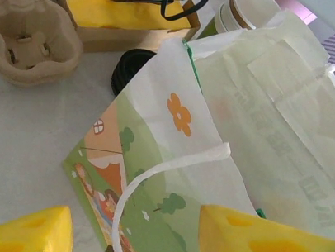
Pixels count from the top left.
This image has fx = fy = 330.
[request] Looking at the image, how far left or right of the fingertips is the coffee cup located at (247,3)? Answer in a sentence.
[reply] The arm's lateral step to align the jaws with the coffee cup located at (247,3) is 6.2 inches to the right.
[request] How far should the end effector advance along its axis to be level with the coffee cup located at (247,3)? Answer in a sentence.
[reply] Projected onto the approach axis, the distance from the fingertips to the coffee cup located at (247,3) comes to 15.2 inches.
